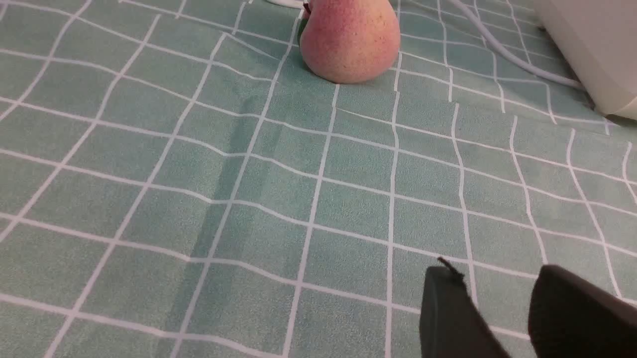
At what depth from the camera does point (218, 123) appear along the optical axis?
0.287 m

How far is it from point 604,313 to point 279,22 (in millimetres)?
363

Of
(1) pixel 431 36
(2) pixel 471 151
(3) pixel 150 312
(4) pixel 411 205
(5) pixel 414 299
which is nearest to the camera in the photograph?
(3) pixel 150 312

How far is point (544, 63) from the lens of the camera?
47.3cm

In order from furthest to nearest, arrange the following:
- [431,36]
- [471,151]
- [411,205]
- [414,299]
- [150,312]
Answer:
[431,36] → [471,151] → [411,205] → [414,299] → [150,312]

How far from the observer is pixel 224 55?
0.339 meters

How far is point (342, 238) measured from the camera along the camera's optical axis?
250 millimetres

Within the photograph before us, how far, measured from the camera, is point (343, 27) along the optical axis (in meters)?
0.310

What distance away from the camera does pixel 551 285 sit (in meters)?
0.105

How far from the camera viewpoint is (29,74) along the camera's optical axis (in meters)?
0.268

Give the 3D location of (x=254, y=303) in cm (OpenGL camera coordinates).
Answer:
(-3.1, -5.5, -20.8)

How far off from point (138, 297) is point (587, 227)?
0.288 metres

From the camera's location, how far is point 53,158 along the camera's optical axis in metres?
0.231

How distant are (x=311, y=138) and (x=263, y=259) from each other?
0.338 ft

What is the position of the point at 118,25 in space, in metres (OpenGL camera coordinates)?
(-0.147, 0.115, -0.327)

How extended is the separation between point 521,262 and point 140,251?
0.219m

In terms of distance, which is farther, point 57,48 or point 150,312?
point 57,48

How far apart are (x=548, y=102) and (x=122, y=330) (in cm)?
39.0

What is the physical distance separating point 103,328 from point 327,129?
18.4 centimetres

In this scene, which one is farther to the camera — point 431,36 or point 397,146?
point 431,36

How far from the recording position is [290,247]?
236 mm

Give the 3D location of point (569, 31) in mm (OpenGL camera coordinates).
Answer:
(252, 156, -459)

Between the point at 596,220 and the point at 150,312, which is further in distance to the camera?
the point at 596,220
